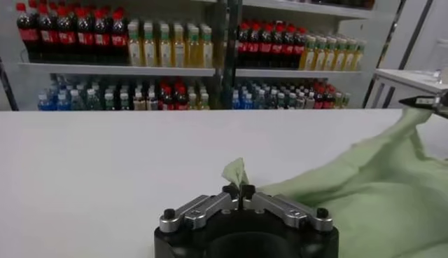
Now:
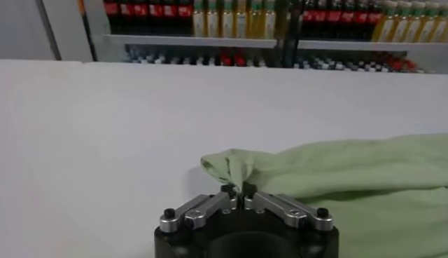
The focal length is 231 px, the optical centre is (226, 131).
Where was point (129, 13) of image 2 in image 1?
[52, 41]
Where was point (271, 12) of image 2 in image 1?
[208, 43]
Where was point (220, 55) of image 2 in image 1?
[160, 83]
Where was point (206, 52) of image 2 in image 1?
[145, 80]
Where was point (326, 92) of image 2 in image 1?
[258, 136]
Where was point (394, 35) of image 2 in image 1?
[316, 64]
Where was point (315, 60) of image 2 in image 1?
[252, 86]
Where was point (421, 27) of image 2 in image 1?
[335, 58]
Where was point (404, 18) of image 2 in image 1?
[322, 51]
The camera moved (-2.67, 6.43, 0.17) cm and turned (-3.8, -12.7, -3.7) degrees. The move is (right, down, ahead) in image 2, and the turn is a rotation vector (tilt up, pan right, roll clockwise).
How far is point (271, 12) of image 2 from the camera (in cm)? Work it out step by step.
Match in image 1: (208, 43)
Lens distortion: small
With the camera's turn undone = (208, 43) rotated by (3.8, 12.7, 3.7) degrees = (266, 25)
Parallax in y = 25 - 12 = 13 px
Pixels from centre = 25 - 131 = -106 px
Depth = (focal length * move down - pixels from centre * move ahead) / parallax = (231 * 6.43 - (-106) * 0.17) / 13 = (1485.33 - (-18.02)) / 13 = 1503.35 / 13 = 115.6 cm
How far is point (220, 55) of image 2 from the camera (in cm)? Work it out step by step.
Match in image 1: (160, 83)
Lens distortion: small
With the camera's turn undone = (160, 83) rotated by (3.8, 12.7, 3.7) degrees = (216, 66)
Parallax in y = 66 - 55 = 11 px
Pixels from centre = 66 - 131 = -65 px
Depth = (focal length * move down - pixels from centre * move ahead) / parallax = (231 * 6.43 - (-65) * 0.17) / 11 = (1485.33 - (-11.05)) / 11 = 1496.38 / 11 = 136.0 cm
